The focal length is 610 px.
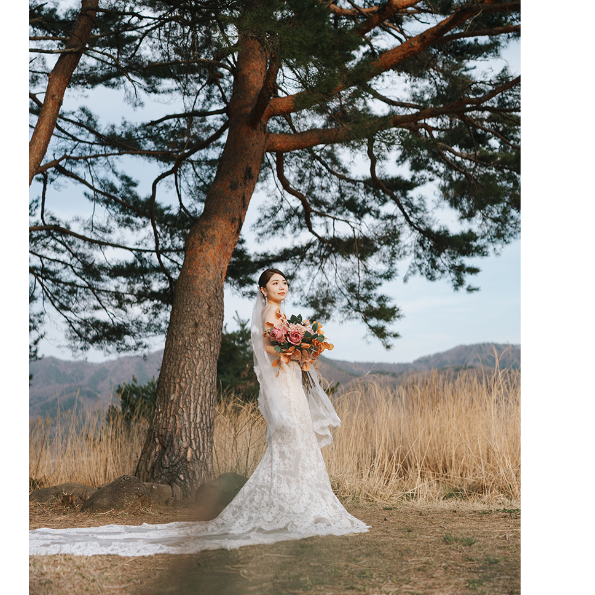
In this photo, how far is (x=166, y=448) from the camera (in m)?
5.56

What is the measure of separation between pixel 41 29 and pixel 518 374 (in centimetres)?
682

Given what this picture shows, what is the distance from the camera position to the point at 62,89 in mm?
5464

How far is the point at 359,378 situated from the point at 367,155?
9.97 ft

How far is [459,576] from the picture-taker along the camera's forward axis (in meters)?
3.18

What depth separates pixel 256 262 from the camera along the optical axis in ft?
28.4

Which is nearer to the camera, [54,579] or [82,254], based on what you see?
[54,579]

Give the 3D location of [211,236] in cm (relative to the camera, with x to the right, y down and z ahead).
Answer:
(-85, -60, 606)

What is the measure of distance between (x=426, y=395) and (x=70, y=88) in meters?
5.93

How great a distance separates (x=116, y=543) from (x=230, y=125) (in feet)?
14.2

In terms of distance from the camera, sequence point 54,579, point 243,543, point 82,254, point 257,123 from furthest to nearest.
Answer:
point 82,254 > point 257,123 > point 243,543 > point 54,579

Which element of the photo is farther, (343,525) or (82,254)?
(82,254)

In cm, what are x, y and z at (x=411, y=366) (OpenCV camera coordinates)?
(296, 180, 1606)

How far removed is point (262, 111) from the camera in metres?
6.00

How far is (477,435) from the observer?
6.10m

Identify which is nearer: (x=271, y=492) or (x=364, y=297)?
(x=271, y=492)

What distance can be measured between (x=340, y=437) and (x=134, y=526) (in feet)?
8.53

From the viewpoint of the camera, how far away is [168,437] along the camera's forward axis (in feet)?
18.3

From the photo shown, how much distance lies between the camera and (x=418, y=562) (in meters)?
3.41

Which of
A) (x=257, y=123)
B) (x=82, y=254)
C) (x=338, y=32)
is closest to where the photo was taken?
(x=338, y=32)

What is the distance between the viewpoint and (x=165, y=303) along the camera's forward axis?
8290 millimetres

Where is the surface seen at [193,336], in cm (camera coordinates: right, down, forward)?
(-99, 37, 580)

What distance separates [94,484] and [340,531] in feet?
10.8
